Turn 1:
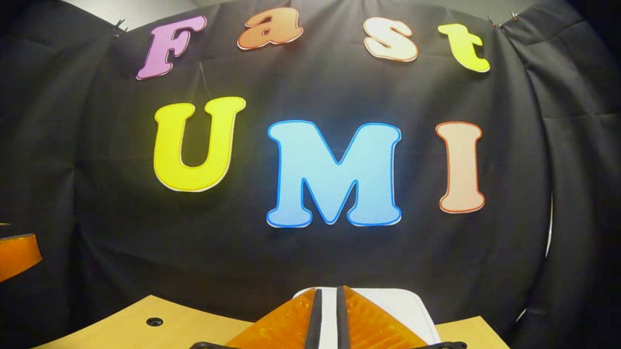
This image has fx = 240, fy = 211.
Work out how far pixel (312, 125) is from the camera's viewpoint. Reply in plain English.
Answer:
Pixel (312, 125) sits about 570 millimeters away.
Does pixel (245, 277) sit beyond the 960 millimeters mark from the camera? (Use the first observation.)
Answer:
No
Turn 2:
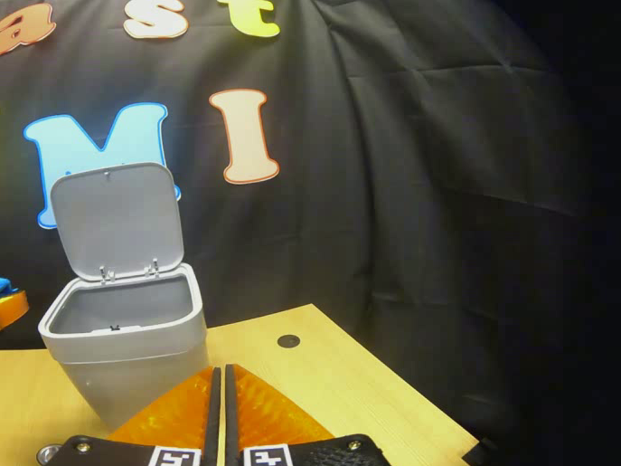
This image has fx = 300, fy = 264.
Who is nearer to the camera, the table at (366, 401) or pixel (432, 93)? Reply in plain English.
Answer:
The nearer one is the table at (366, 401).
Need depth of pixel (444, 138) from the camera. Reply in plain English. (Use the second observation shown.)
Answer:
The camera is 738 millimeters from pixel (444, 138).
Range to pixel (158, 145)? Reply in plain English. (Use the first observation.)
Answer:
556 millimeters, roughly.
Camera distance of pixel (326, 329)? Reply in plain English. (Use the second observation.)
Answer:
About 751 millimeters from the camera.
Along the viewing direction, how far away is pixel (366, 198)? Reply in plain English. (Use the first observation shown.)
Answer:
It's 551 millimeters away.
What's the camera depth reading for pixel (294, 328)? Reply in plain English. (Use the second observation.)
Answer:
Depth: 749 millimeters.
